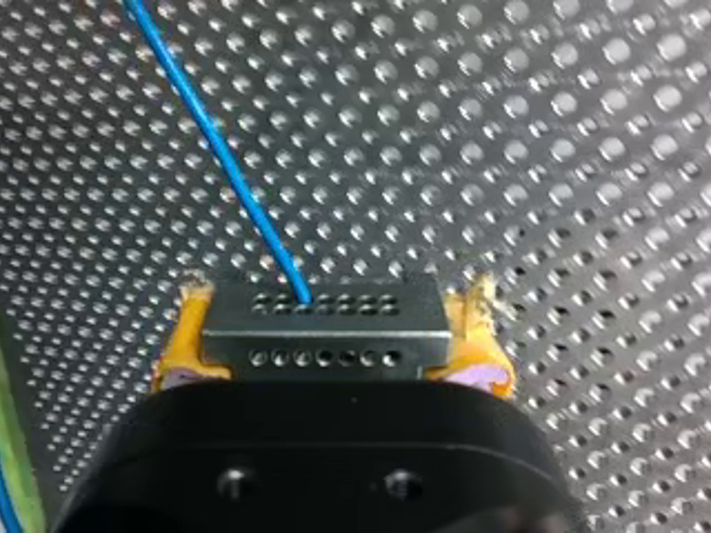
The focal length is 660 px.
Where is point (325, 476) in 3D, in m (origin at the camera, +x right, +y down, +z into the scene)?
(-0.003, 0.023, 0.073)

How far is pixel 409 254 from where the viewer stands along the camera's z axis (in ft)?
1.14

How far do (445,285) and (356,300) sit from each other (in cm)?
22.9

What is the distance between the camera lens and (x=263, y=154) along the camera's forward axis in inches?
14.20

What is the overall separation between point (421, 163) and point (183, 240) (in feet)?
0.53

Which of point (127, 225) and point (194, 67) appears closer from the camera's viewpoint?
point (194, 67)

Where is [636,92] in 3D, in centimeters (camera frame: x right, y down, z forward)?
(11.6, -7.2, 28.3)

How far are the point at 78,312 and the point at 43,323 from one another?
0.133 feet

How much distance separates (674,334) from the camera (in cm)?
31.2

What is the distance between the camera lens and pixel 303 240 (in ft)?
1.21

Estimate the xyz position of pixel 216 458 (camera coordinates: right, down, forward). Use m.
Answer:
(-0.016, 0.022, 0.075)

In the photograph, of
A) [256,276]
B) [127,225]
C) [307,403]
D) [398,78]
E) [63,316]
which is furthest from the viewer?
[63,316]

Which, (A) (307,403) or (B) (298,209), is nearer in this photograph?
(A) (307,403)

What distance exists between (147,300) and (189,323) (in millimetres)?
326

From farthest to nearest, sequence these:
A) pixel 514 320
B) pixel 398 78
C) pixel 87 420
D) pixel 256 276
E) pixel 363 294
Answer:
pixel 87 420
pixel 256 276
pixel 514 320
pixel 398 78
pixel 363 294

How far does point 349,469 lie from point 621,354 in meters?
0.28

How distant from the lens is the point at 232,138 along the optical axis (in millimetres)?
364

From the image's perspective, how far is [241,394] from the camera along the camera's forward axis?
86 millimetres

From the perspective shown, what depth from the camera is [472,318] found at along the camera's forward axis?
0.13m

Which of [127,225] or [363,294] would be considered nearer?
[363,294]

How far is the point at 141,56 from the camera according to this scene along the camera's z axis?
368 millimetres

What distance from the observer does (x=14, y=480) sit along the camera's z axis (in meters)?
0.57

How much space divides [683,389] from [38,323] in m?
0.42
